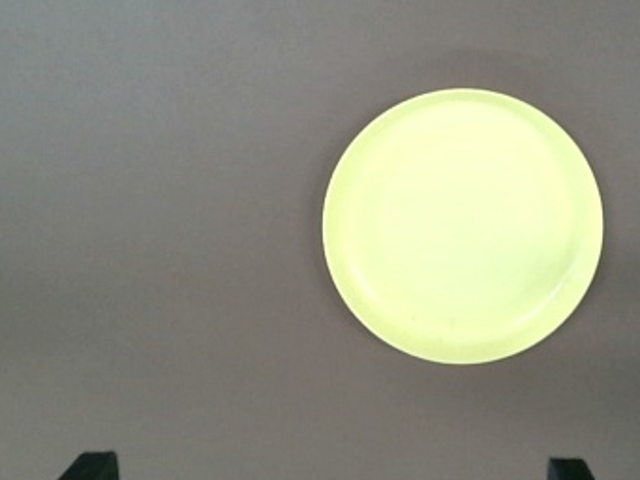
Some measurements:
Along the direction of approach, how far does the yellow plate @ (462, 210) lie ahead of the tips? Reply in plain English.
Along where the gripper points, the separation between its tips and the yellow plate @ (462, 210) is 13.1 inches.
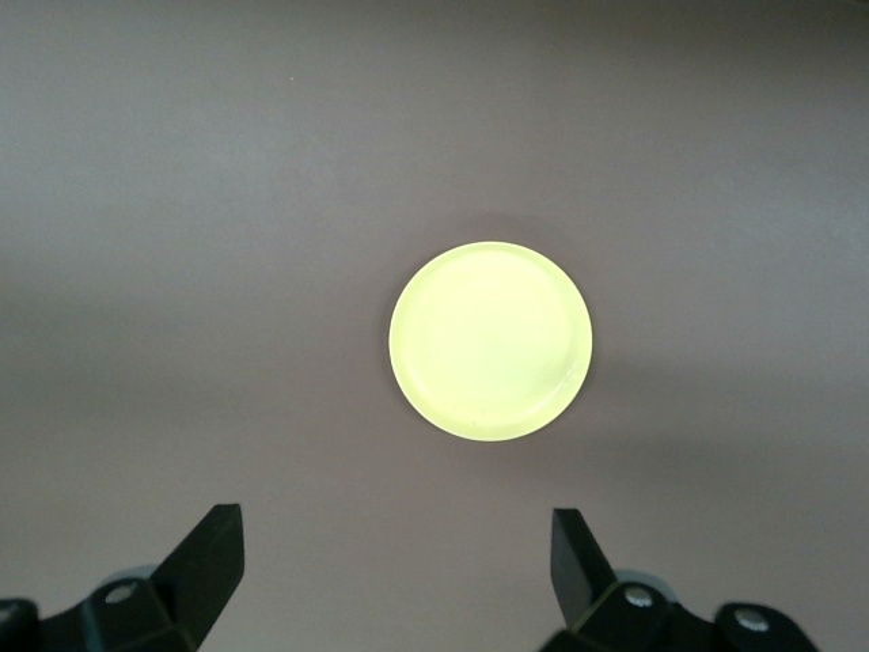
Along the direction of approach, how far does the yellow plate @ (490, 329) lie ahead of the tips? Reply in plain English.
Along where the gripper points, the separation between its tips and the yellow plate @ (490, 329) is 13.1 inches.
